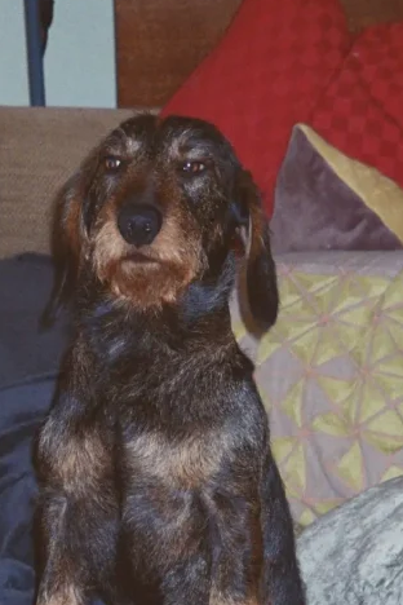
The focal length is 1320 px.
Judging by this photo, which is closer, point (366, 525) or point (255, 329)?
point (366, 525)

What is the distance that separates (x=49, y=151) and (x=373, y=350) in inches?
43.8

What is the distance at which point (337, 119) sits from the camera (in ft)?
8.69

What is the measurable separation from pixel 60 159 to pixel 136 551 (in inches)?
58.1

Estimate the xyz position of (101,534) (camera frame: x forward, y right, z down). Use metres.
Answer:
(1.74, -0.13, 0.31)

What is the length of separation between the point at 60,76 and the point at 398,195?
211cm

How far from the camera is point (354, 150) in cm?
262

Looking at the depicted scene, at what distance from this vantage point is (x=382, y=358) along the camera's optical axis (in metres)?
2.20

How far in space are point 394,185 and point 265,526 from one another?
0.89m

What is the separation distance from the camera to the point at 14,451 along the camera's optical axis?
2286 mm

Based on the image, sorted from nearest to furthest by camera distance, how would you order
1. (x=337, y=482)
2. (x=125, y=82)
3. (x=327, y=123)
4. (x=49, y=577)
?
(x=49, y=577) → (x=337, y=482) → (x=327, y=123) → (x=125, y=82)

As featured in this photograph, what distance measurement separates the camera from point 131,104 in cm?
360

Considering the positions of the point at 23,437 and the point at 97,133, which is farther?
the point at 97,133

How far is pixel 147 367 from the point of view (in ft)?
5.62

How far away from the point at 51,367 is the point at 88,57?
6.48ft

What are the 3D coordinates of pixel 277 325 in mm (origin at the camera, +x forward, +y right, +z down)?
(2276, 130, 39)

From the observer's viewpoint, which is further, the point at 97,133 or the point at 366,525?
the point at 97,133

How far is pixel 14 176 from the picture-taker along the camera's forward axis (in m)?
3.06

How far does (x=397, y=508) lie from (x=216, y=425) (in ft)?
0.89

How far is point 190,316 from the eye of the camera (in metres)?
1.75

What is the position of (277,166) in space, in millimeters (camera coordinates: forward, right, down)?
(2692, 152, -274)

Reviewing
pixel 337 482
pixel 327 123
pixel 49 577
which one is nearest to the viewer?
pixel 49 577

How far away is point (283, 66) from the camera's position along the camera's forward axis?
2765 mm
